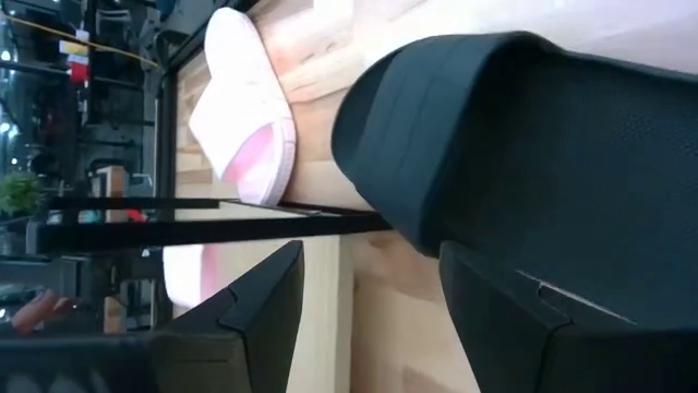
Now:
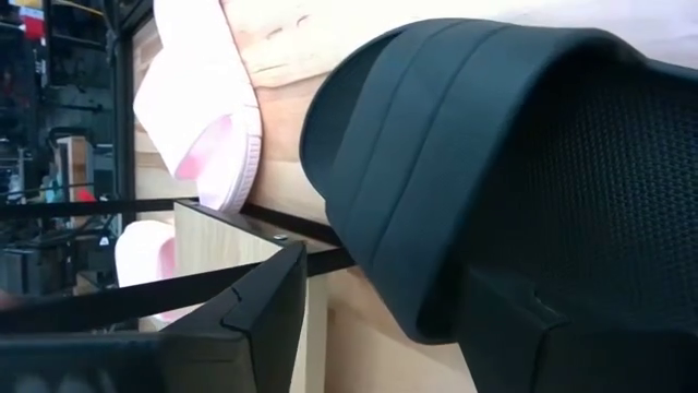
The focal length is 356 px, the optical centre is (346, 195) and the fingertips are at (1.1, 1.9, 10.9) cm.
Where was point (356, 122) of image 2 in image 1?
[372, 117]
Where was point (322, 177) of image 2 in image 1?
[349, 163]
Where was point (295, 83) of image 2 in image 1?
[324, 97]
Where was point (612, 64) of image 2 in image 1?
[544, 56]
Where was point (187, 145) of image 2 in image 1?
[232, 154]
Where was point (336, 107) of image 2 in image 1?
[357, 110]
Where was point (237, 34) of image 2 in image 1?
[275, 62]
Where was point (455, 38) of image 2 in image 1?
[437, 48]
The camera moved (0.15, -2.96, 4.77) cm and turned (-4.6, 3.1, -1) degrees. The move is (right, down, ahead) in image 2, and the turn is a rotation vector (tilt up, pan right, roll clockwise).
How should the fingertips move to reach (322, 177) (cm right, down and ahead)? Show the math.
In image 1: (349, 163)
Lens distortion: small
Corrected for the turn = (349, 163) rotated by (4.6, -3.1, 1) degrees = (330, 134)
Parallax in y = 134 − 177 = -43 px
Pixels from centre = 134 − 195 = -61 px
Depth = (focal length × move down − pixels from centre × move ahead) ÷ parallax = (356 × (-2.96) − (-61) × 4.77) ÷ (-43) = (-1053.76 − (-290.97)) ÷ (-43) = -762.79 ÷ (-43) = 17.7 cm
Right of the camera = (x − centre x) × depth ÷ focal length = (322 − 346) × 17.7 ÷ 356 = -1.2 cm
Down from the camera = (y − centre y) × depth ÷ focal length = (177 − 195) × 17.7 ÷ 356 = -0.9 cm
Offset = (right, down, depth) − fingertips = (-1.2, -0.9, 17.7) − (1.1, 1.9, 10.9) = (-2.3, -2.8, 6.8) cm
Between the fingers? no
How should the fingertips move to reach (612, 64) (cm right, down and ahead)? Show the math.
In image 1: (544, 56)
Lens distortion: small
Corrected for the turn = (544, 56) rotated by (4.6, -3.1, 1) degrees = (528, 30)
Parallax in x = 528 − 612 = -84 px
Pixels from centre = 528 − 346 = 182 px
Depth = (focal length × move right − pixels from centre × move ahead) ÷ parallax = (356 × 0.15 − 182 × 4.77) ÷ (-84) = (53.4 − 868.14) ÷ (-84) = -814.74 ÷ (-84) = 9.7 cm
Right of the camera ≈ 7.4 cm
Down from the camera ≈ -3.6 cm
Offset = (right, down, depth) − fingertips = (7.4, -3.6, 9.7) − (1.1, 1.9, 10.9) = (6.3, -5.5, -1.2) cm
Between the fingers? no
